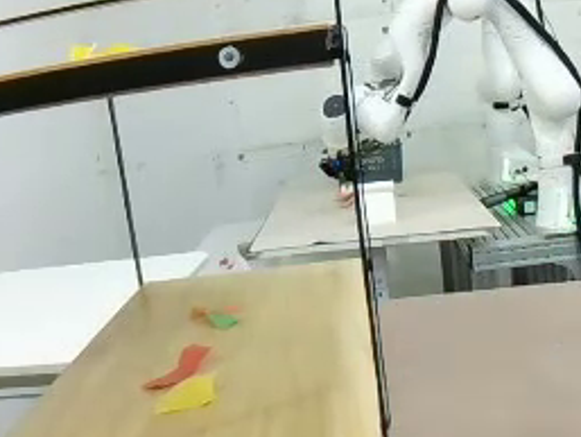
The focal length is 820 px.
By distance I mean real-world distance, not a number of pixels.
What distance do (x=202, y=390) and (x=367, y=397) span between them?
96mm

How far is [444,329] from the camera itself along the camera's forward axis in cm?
96.7

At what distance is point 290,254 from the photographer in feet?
6.207

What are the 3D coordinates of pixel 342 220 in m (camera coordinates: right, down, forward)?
(0.134, 0.005, 2.122)

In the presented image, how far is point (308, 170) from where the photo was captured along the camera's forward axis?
359.2 centimetres

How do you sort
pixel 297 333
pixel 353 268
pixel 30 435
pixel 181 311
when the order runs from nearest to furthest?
pixel 30 435, pixel 297 333, pixel 181 311, pixel 353 268

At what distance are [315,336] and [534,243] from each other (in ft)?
5.447

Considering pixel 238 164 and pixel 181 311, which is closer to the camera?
pixel 181 311

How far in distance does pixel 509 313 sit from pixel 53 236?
217.9 cm

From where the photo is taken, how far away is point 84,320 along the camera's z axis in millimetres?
1207

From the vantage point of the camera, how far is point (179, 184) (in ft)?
11.873

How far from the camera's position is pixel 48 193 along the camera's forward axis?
2.880 meters

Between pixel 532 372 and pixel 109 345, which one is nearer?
pixel 109 345

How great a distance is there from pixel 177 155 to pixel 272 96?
1.612 ft

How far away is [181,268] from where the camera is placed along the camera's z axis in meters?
1.496

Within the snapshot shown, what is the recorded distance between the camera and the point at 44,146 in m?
2.899

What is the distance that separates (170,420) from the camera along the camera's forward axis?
0.406 m

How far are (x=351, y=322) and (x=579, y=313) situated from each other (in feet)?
1.743

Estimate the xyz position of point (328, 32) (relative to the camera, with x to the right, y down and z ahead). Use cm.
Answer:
(1.3, -6.4, 27.6)

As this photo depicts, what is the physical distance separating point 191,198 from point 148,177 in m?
0.214

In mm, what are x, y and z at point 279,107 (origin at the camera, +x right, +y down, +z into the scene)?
(-50, -484, 3559)

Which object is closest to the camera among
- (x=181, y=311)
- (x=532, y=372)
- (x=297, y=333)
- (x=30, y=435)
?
(x=30, y=435)

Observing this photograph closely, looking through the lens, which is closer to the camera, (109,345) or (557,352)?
(109,345)
